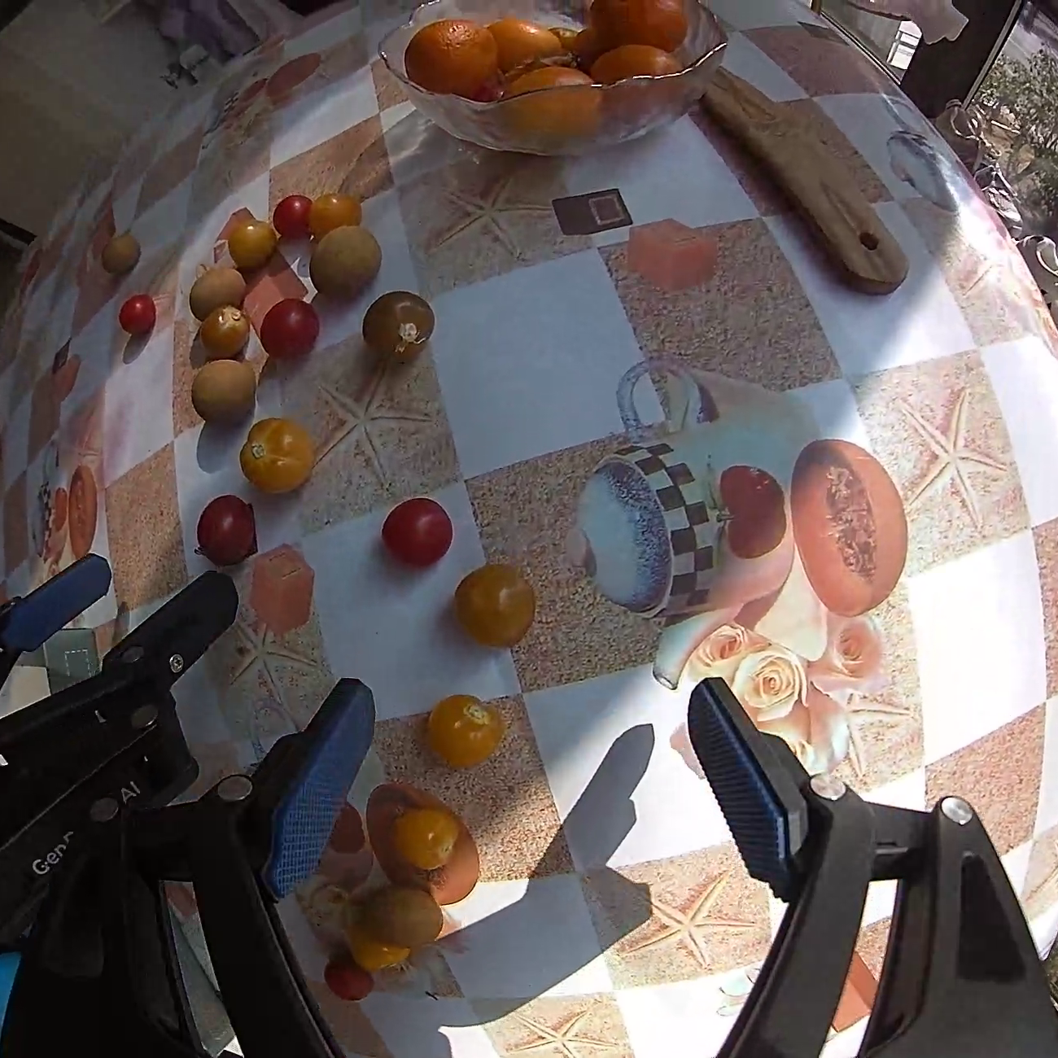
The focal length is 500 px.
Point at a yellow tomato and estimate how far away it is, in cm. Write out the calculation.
Position in the image: (464, 730)
Endpoints: (433, 708), (492, 753)
Size in the image = √((492 - 433)² + (753 - 708)²) = 74 px
Physical size ≈ 2.1 cm
Depth = focal length · physical size / size in the image = 500 · 2.1 / 74 = 14.2 cm
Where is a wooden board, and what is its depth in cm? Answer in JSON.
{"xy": [811, 186], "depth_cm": 12.0}
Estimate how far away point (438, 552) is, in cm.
14.1
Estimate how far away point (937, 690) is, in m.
0.119
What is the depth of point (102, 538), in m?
0.186
